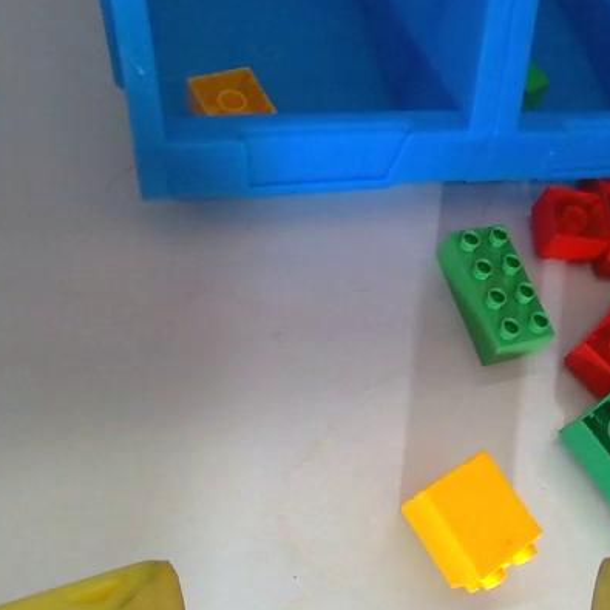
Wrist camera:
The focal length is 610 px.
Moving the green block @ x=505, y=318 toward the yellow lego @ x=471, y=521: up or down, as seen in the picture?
down
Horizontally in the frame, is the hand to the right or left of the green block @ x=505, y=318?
left
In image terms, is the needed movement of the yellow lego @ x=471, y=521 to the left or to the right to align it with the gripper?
left
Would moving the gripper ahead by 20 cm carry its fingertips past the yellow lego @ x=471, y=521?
yes
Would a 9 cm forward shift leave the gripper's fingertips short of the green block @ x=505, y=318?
yes
